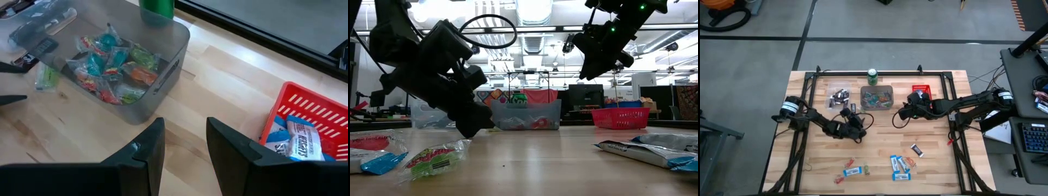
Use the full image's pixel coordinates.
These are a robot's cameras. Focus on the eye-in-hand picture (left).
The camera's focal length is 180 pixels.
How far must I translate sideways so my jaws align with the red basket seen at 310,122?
About 0.168m to the right.
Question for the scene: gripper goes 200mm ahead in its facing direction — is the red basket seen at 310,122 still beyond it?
no
